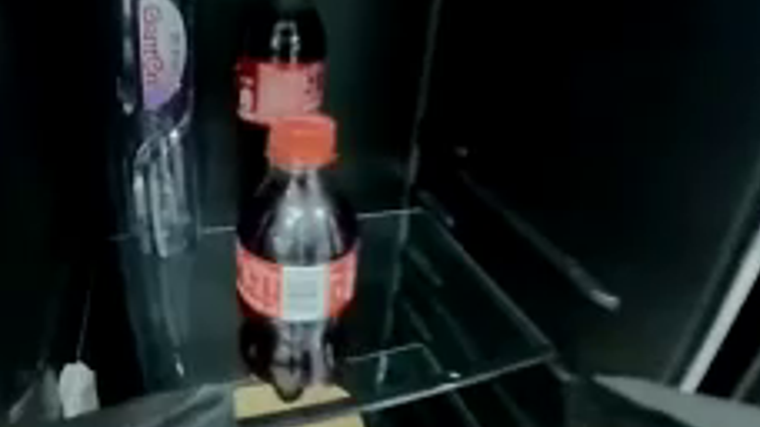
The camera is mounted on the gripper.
The bottle seen at (295, 255) is roughly 0.06 m across.
The estimated depth of the bottle seen at (295, 255) from the camera is 0.22 m.
